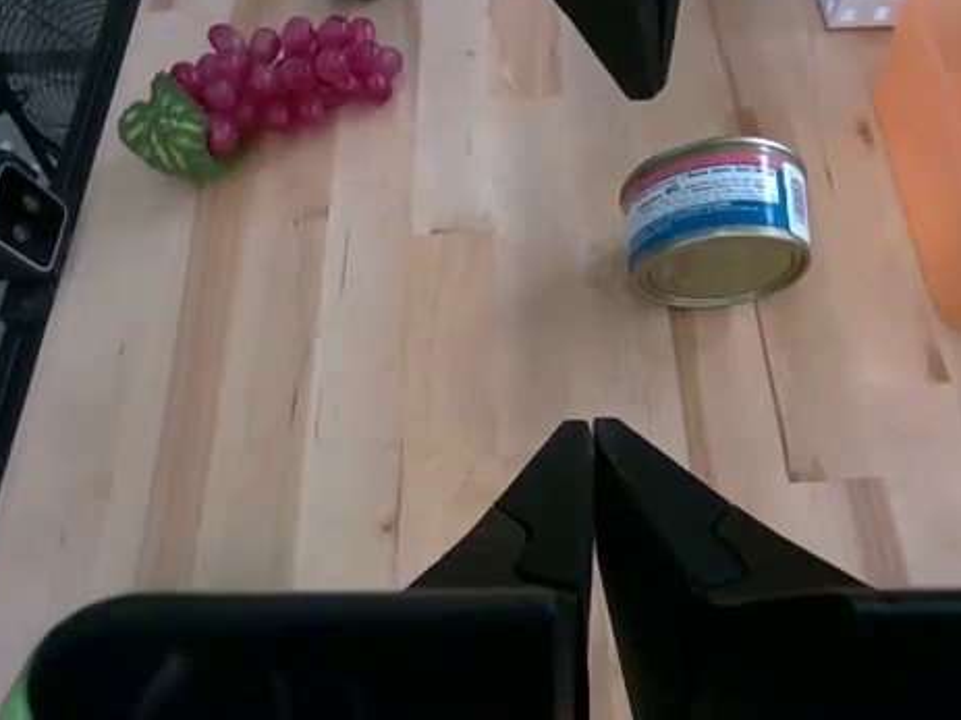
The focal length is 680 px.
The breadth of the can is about 74mm.
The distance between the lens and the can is 275mm.
